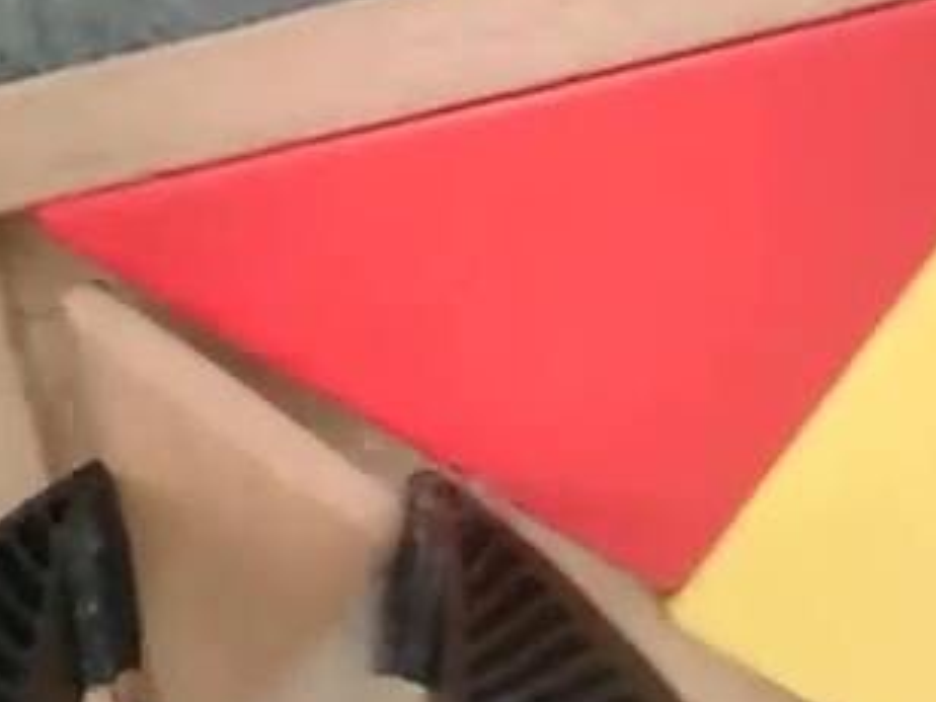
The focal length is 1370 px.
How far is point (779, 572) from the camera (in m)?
0.13
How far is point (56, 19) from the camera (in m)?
0.12
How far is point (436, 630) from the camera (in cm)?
11.0
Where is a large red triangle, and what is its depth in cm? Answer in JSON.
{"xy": [594, 287], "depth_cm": 12.0}
